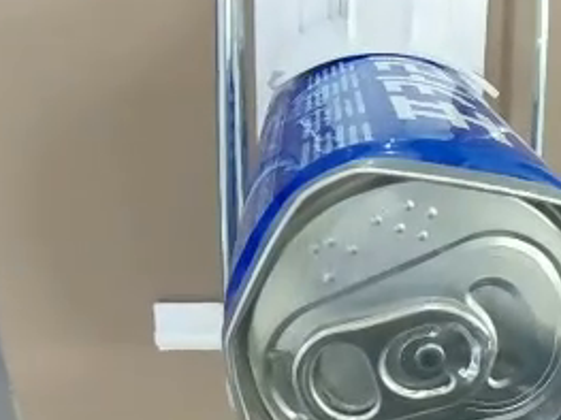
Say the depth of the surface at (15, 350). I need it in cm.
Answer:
25.8 centimeters
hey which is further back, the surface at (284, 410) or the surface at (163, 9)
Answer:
the surface at (163, 9)
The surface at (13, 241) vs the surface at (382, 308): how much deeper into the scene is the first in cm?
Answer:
15.4 centimeters
